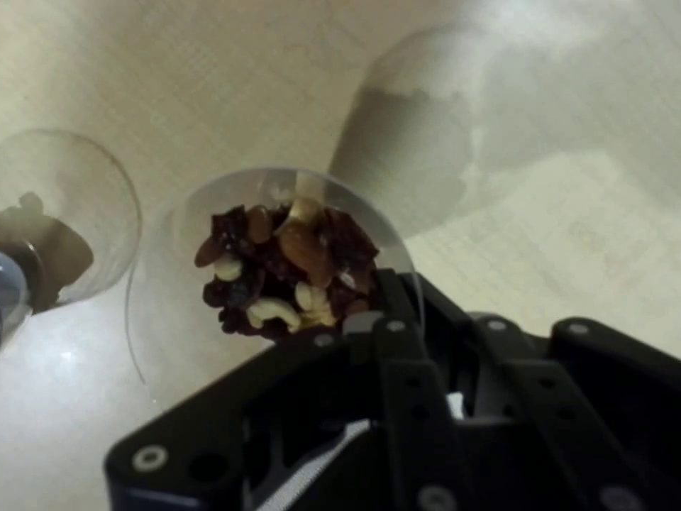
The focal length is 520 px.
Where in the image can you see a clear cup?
[281, 269]

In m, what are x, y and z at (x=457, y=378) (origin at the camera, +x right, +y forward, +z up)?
(0.029, 0.131, -0.031)

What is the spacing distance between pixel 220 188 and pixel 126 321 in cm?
9.0

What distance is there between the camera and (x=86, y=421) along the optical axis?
28.9 centimetres

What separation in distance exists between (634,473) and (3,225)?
293 millimetres

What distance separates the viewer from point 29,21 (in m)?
0.25

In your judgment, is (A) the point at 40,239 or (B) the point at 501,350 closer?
(B) the point at 501,350

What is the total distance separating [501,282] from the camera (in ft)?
0.94

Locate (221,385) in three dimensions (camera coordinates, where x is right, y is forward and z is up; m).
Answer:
(-0.024, 0.103, -0.026)

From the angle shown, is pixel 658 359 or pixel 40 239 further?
pixel 40 239

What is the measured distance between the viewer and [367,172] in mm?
270

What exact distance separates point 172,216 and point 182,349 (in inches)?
2.93

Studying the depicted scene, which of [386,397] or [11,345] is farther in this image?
[11,345]

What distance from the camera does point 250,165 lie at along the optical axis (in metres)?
0.27

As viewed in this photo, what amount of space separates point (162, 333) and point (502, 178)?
0.20 metres

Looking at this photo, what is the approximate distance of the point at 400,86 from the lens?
263 millimetres

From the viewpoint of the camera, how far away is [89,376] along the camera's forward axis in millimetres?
284

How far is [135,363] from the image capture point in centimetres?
28.3
